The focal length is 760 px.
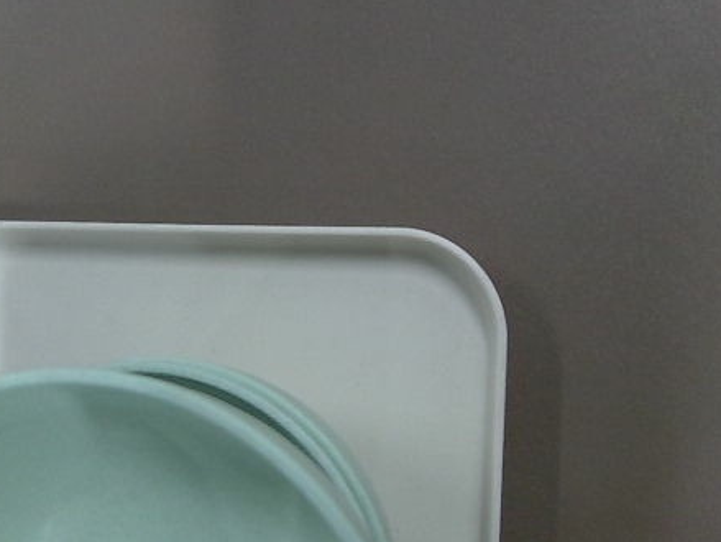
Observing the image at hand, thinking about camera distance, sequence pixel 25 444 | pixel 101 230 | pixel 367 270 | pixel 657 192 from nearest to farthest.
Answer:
pixel 25 444 < pixel 657 192 < pixel 367 270 < pixel 101 230

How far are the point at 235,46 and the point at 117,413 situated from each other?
0.134 meters

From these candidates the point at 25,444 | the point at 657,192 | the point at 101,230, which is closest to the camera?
the point at 25,444

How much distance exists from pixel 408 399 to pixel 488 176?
0.252ft

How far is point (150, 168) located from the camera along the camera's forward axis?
27.6cm

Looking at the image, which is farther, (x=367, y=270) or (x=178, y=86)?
(x=178, y=86)

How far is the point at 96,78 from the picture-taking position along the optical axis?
282 millimetres

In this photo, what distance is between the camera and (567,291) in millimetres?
238

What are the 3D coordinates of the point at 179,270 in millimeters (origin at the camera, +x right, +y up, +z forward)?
(-64, 0, 270)

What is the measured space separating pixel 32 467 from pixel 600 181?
18.7 cm

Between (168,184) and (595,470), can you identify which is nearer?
(595,470)

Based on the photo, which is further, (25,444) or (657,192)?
(657,192)

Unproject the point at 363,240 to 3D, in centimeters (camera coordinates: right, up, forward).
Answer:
(0.1, 1.0, 24.8)

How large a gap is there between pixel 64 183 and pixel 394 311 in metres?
0.136

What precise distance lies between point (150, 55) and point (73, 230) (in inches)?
2.76

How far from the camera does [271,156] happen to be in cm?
26.4

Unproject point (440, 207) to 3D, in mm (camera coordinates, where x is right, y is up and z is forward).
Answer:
(26, 21, 249)

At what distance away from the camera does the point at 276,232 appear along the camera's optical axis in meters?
0.254

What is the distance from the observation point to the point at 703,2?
230mm

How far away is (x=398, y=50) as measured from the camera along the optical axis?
0.253m

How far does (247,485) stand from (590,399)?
0.107m

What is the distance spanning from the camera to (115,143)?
0.917ft

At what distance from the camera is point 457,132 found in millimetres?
248
